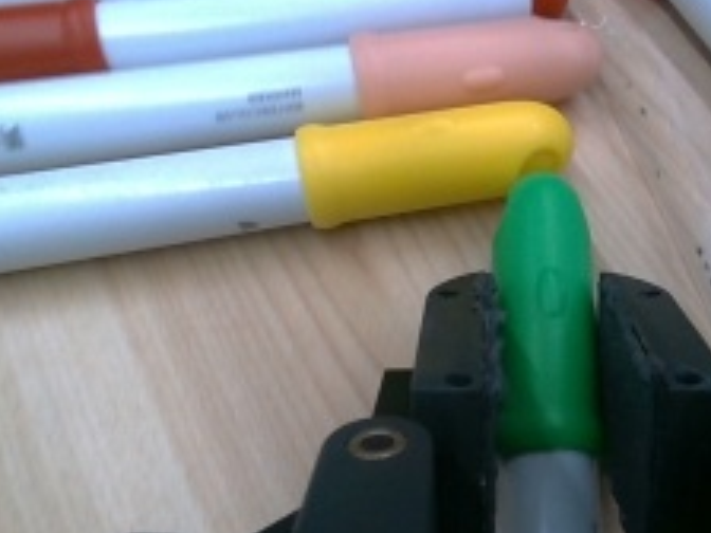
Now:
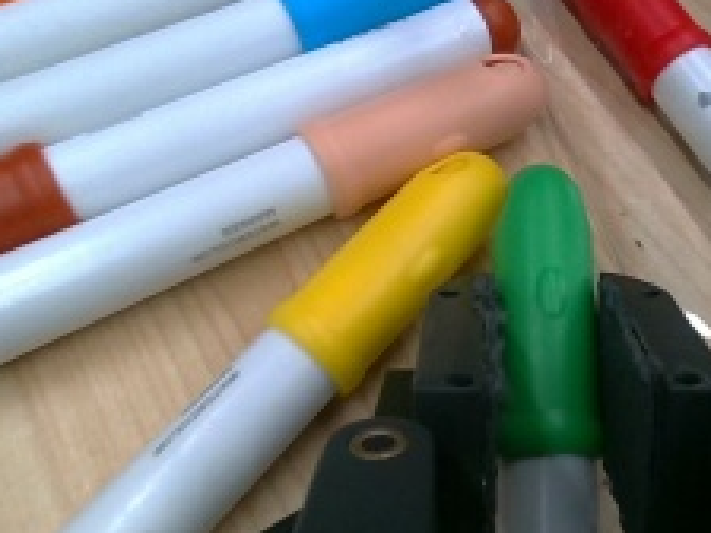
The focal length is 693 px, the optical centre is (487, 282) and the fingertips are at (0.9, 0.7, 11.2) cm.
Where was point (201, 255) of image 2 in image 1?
[224, 115]
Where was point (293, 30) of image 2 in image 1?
out of view
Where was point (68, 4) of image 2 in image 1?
out of view
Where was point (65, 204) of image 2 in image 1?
[101, 52]
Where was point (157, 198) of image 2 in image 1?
[191, 66]
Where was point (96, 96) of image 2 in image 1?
out of view
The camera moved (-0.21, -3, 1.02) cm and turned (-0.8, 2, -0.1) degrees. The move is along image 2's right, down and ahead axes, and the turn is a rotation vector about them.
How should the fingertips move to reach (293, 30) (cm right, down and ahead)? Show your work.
In image 1: out of view, so can't triangulate
Estimated depth ≈ 12.7 cm
Right of the camera = (x - centre x) × depth / focal length = (293 - 487) × 12.7 / 693 = -3.6 cm
Down from the camera = (y - centre y) × depth / focal length = (30 - 282) × 12.7 / 693 = -4.6 cm
Offset = (right, down, depth) - fingertips = (-3.6, -4.6, 12.7) - (0.9, 0.7, 11.2) = (-4.5, -5.3, 1.5) cm
Between the fingers? no
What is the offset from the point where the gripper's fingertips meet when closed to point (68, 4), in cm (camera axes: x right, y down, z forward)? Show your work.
In image 1: out of view, so can't triangulate
Estimated depth ≈ 12.3 cm
Right of the camera = (x - centre x) × depth / focal length = (68 - 487) × 12.3 / 693 = -7.4 cm
Down from the camera = (y - centre y) × depth / focal length = (4 - 282) × 12.3 / 693 = -4.9 cm
Offset = (right, down, depth) - fingertips = (-7.4, -4.9, 12.3) - (0.9, 0.7, 11.2) = (-8.3, -5.6, 1.1) cm
Between the fingers? no
